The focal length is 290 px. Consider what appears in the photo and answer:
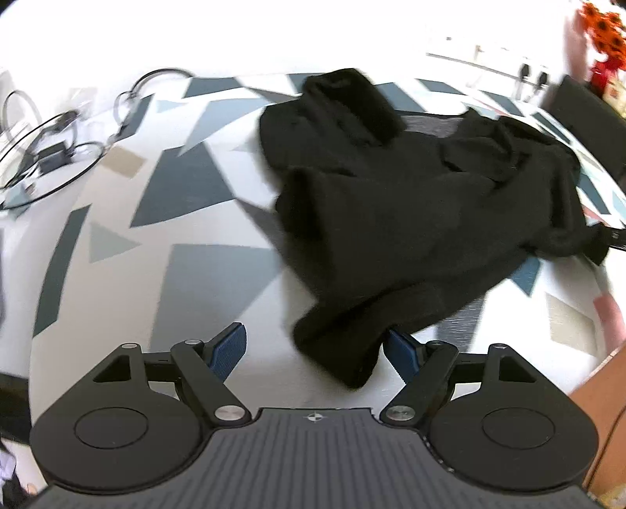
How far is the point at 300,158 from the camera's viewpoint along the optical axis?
9.37 inches

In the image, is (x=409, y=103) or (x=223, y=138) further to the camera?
(x=409, y=103)

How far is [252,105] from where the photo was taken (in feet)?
1.256

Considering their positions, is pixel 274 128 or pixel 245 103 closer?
pixel 274 128

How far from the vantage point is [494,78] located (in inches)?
19.83

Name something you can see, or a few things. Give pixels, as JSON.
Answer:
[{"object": "crumpled black garment", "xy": [411, 203]}]

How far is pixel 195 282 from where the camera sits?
0.208 m

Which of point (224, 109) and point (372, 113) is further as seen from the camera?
point (224, 109)

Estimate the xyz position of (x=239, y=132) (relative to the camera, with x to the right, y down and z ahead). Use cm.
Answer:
(-9.3, -15.7, 33.2)

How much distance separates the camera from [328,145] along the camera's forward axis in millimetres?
250

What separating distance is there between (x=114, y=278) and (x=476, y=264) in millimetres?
293

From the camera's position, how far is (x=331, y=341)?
16.1 cm

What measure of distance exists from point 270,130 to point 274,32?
1.061 ft

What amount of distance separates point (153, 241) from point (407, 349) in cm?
22.3

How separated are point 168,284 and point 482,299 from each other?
0.243 metres

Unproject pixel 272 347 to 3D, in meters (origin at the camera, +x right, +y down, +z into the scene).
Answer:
(-0.026, 0.057, 0.181)

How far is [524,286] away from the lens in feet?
0.682

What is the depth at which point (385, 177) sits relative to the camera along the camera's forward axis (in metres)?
0.271
